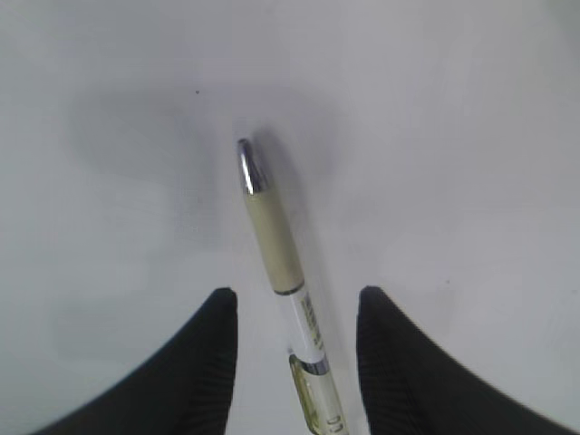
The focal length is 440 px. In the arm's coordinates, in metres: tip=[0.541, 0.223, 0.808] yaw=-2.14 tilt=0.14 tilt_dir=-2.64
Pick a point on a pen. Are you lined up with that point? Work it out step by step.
Pen: pixel (280, 271)
Spot straight below the gripper: (285, 257)
Error right in the image ≈ -0.001 m
Error up in the image ≈ -0.006 m
Image right, in the arm's axes = (cos(yaw), sin(yaw)) = (cos(-2.14), sin(-2.14)) = (-0.539, -0.842)
Image up, in the arm's axes = (-sin(yaw), cos(yaw)) = (0.842, -0.539)
Move = error right × image right + error up × image up = -0.001 × (-0.539, -0.842) + (-0.006) × (0.842, -0.539) = (-0.005, 0.004) m
Goal = tip + move = (0.541, 0.223) + (-0.005, 0.004) = (0.536, 0.227) m
Length of the move = √((-0.005)² + 0.004²) = 0.006 m
Lined up (within 0.02 m)? 0.006 < 0.02, so yes
